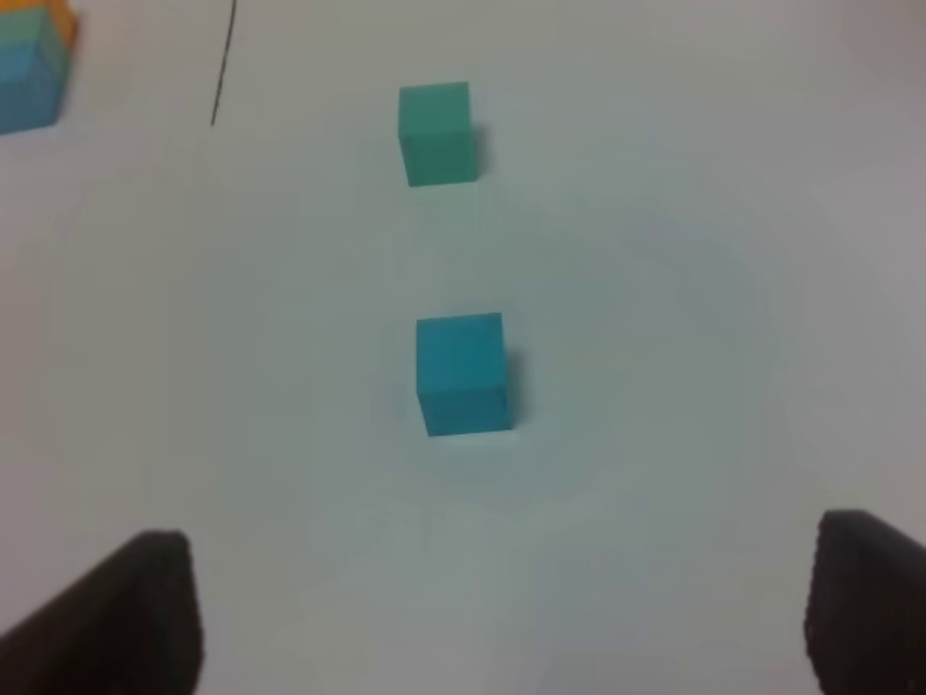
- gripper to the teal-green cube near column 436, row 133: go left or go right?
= left
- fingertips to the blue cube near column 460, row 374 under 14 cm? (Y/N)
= N
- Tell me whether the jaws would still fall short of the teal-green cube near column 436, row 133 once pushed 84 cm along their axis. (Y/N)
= N
